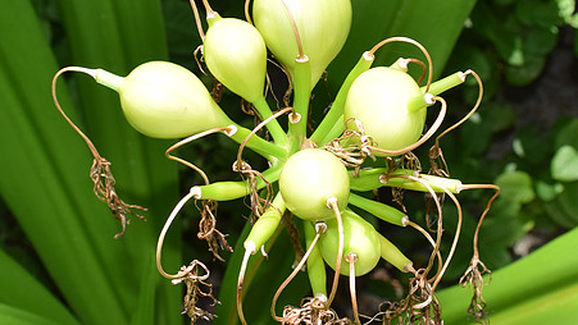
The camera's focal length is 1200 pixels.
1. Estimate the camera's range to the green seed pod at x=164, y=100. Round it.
The green seed pod at x=164, y=100 sits about 55 cm away.
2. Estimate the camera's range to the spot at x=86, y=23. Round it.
The spot at x=86, y=23 sits about 83 cm away.
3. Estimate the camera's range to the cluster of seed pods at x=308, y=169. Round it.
The cluster of seed pods at x=308, y=169 sits about 52 cm away.
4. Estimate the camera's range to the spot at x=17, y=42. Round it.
The spot at x=17, y=42 sits about 82 cm away.
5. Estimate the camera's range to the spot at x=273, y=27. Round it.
The spot at x=273, y=27 sits about 56 cm away.
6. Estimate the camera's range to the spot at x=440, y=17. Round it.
The spot at x=440, y=17 sits about 79 cm away.
